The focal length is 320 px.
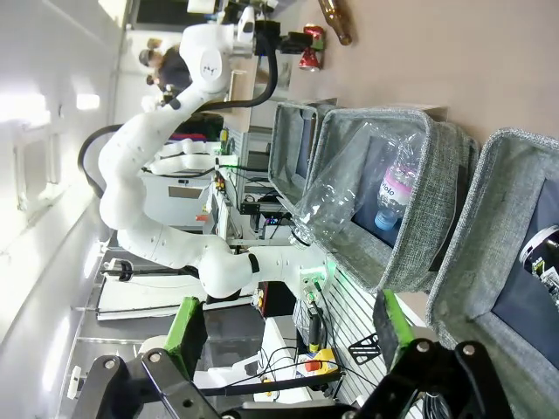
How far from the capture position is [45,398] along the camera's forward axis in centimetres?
224.2

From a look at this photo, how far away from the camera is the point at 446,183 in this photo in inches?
12.51

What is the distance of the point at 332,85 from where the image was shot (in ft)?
2.288

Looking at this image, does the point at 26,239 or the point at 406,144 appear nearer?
the point at 406,144

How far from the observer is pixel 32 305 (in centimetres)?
240.5

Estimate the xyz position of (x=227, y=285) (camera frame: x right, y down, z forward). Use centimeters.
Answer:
(-15.6, 20.8, 91.9)

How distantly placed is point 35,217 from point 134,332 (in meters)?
1.771

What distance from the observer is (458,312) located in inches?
12.72

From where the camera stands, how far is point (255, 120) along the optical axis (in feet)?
8.083

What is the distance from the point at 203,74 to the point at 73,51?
3.801 metres

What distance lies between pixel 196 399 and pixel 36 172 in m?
3.594

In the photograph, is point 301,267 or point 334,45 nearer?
point 334,45

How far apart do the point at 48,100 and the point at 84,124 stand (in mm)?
973

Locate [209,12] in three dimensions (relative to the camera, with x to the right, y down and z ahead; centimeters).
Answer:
(-103.4, -296.2, 388.8)

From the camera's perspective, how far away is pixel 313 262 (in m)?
0.987

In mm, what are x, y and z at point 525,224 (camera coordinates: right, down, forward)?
(258, 10, 262)

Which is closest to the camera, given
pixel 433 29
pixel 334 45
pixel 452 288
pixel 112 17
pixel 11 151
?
pixel 452 288

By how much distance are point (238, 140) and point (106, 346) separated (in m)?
2.827

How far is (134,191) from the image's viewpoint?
668 millimetres

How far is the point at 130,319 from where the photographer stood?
11.520 ft

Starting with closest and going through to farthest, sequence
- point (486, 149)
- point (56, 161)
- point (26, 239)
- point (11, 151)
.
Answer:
1. point (486, 149)
2. point (11, 151)
3. point (26, 239)
4. point (56, 161)

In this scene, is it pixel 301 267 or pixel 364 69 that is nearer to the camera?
pixel 364 69

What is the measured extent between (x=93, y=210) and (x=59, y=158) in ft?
3.971
